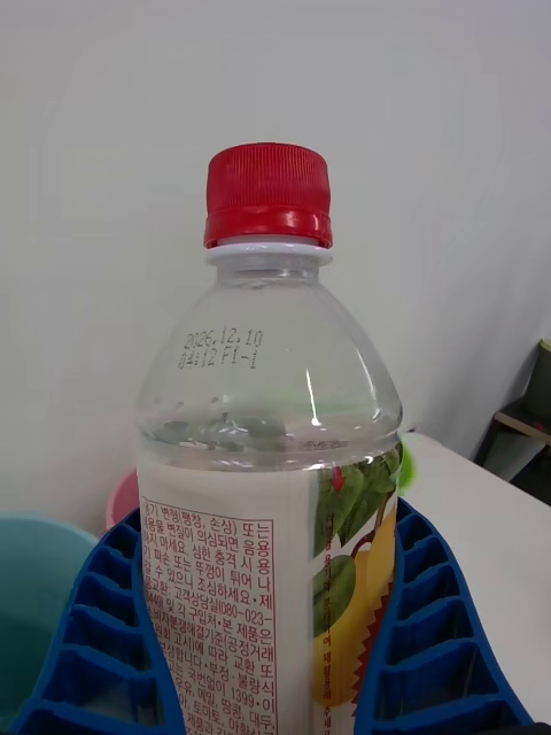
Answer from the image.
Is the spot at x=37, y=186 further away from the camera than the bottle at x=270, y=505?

Yes

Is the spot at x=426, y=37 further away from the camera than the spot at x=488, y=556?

No

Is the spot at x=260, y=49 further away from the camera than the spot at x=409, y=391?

No

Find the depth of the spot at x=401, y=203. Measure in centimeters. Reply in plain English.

Measured from the camera, the spot at x=401, y=203 is 62.5 centimetres away.

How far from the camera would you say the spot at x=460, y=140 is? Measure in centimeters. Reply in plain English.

From the lens, the spot at x=460, y=140 is about 66.1 centimetres away.

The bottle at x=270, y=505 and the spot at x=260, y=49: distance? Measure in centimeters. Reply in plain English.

The actual distance between the bottle at x=270, y=505 and the spot at x=260, y=49 is close to 42.5 centimetres.

